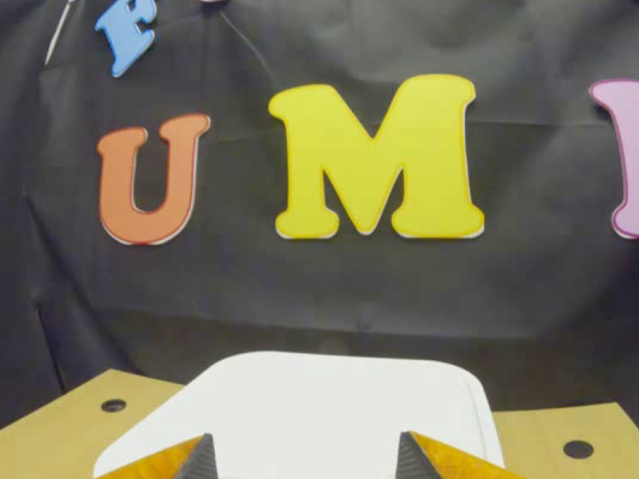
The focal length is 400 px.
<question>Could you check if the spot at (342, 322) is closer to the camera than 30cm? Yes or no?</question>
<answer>no</answer>
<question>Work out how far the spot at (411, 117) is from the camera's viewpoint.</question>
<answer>approximately 57.5cm</answer>
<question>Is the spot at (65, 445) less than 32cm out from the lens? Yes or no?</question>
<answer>no</answer>
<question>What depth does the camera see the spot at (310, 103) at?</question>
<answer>approximately 62.7cm</answer>
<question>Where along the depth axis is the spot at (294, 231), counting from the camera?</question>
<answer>approximately 65.6cm</answer>
